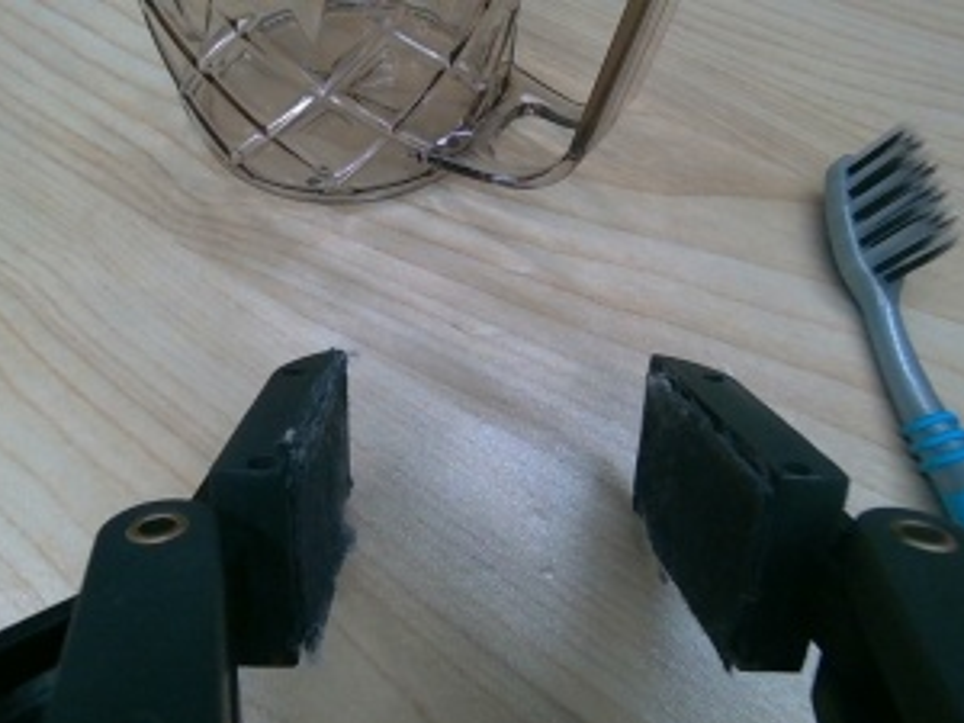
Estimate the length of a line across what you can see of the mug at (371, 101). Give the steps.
Physical size ≈ 8.0 cm
Opposite edges: (184, 101), (624, 101)
Apparent size = 624 - 184 = 440 px
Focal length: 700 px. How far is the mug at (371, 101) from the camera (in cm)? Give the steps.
Depth = focal length × physical size / apparent size = 700 × 8.0 / 440 = 12.7 cm
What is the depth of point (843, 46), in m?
0.169
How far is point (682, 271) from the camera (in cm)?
13.4
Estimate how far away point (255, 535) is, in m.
0.069
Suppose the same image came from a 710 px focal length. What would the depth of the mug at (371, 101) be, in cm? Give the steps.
Depth = focal length × physical size / apparent size = 710 × 8.0 / 440 = 12.9 cm
